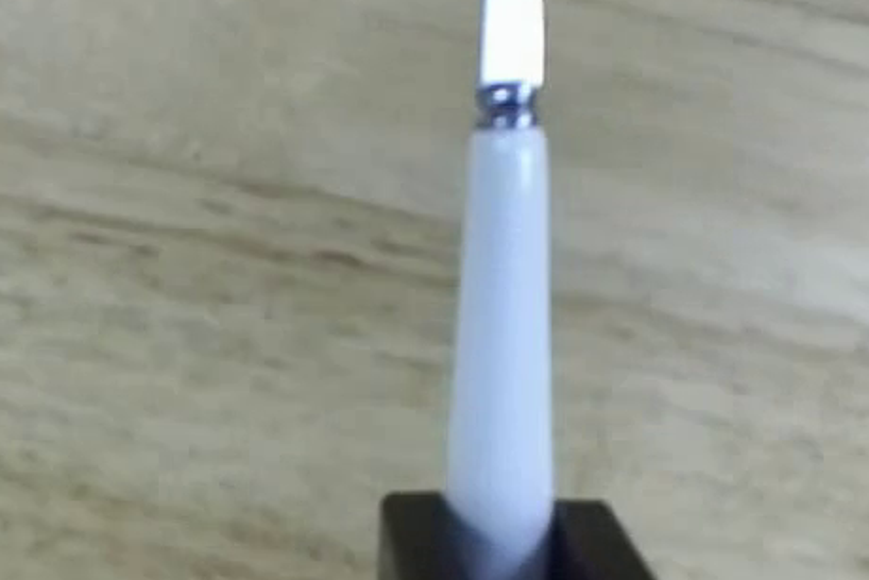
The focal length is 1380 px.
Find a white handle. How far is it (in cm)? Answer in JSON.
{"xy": [497, 488], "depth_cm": 16.0}
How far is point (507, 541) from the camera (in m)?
0.161
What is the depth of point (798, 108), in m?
0.246
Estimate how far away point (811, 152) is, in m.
0.249
